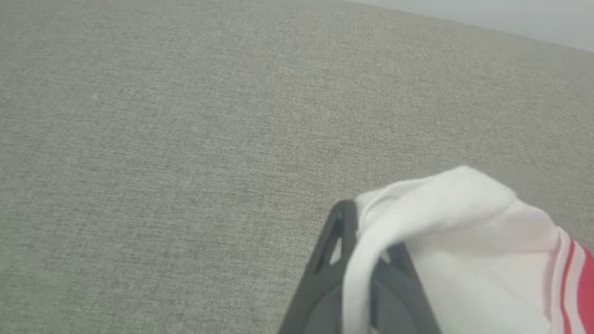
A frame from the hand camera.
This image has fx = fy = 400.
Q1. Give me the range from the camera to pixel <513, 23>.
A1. ~22.9 in.

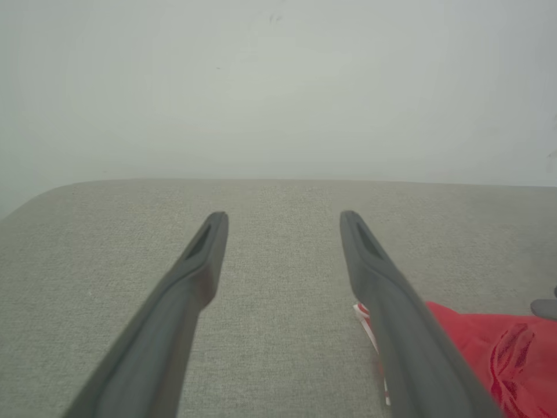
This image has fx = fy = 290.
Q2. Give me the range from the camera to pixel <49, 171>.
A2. ~26.5 in.

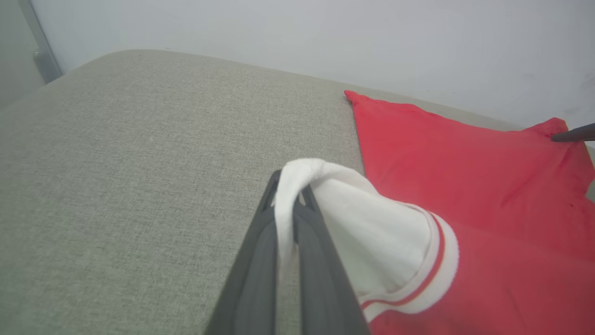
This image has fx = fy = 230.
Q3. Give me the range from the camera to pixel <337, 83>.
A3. ~16.3 in.

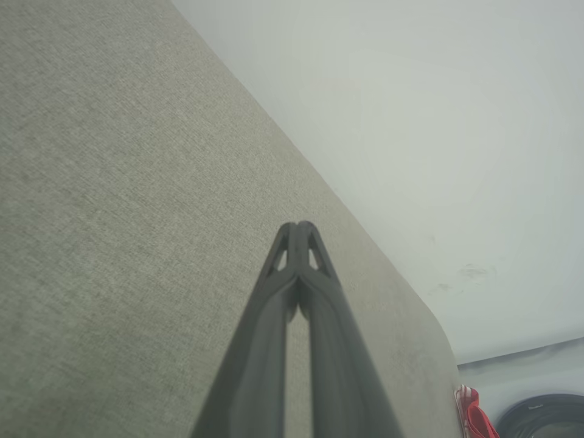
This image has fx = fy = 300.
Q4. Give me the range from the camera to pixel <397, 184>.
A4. ~26.6 in.

